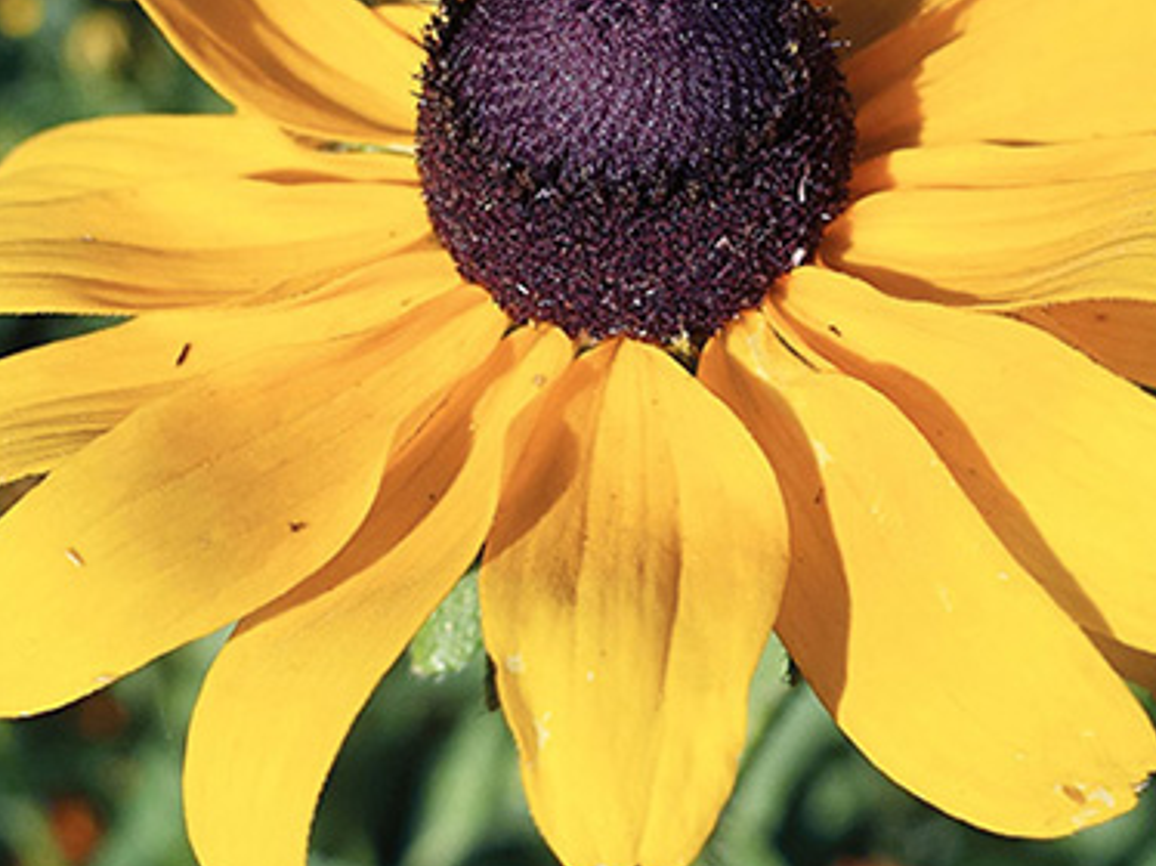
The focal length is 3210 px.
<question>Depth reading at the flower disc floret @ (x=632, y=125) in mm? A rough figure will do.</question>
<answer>151 millimeters</answer>
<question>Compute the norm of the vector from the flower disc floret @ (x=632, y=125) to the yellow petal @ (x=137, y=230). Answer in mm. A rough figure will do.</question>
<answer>27 millimeters</answer>
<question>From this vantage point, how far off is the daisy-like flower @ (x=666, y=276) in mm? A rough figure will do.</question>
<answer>154 millimeters</answer>
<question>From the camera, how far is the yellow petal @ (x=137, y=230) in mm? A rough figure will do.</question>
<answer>161 millimeters</answer>
